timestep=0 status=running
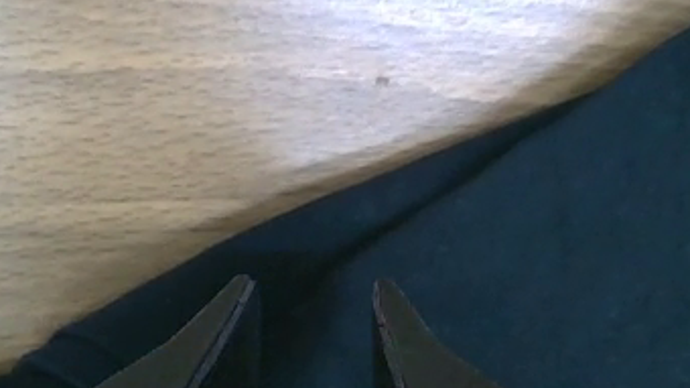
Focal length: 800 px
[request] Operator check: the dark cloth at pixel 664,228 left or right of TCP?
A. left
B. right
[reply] B
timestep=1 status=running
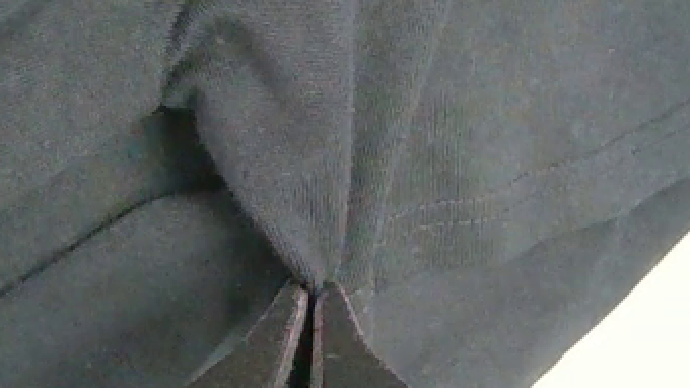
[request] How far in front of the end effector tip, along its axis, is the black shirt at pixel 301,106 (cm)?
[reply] 1.9 cm
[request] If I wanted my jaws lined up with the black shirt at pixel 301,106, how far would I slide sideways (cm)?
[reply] left: 0.1 cm
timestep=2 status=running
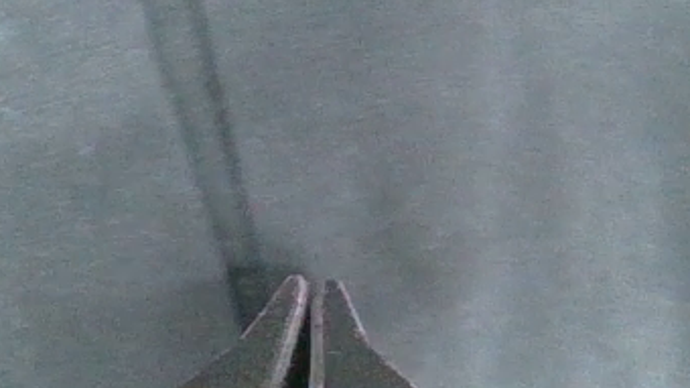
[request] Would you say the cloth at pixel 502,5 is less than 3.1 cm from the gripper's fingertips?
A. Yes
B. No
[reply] B
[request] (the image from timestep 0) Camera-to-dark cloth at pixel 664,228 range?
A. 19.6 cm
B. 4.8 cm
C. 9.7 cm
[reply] A
